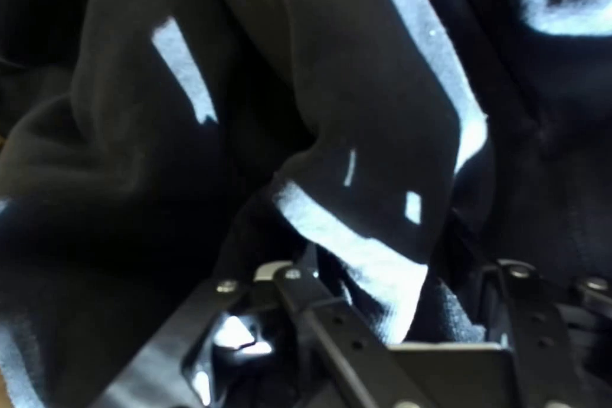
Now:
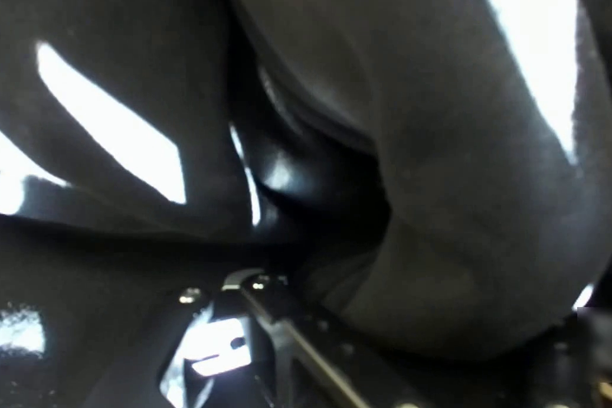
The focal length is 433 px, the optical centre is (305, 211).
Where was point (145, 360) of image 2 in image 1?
on the gripper
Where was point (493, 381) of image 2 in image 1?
on the gripper
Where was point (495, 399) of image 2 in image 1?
on the gripper
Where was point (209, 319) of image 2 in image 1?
moved
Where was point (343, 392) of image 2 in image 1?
on the gripper
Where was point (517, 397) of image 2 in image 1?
on the gripper
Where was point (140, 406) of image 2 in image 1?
on the gripper
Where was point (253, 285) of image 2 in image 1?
on the gripper
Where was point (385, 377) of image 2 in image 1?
on the gripper
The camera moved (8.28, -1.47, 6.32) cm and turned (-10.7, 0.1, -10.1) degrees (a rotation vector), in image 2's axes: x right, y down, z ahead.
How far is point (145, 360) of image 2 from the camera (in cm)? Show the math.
Same point in image 1: it moves with the camera, so can't triangulate
Estimated depth ≈ 8.9 cm
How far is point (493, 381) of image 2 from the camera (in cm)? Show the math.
Same point in image 1: it moves with the camera, so can't triangulate
Estimated depth ≈ 8.6 cm
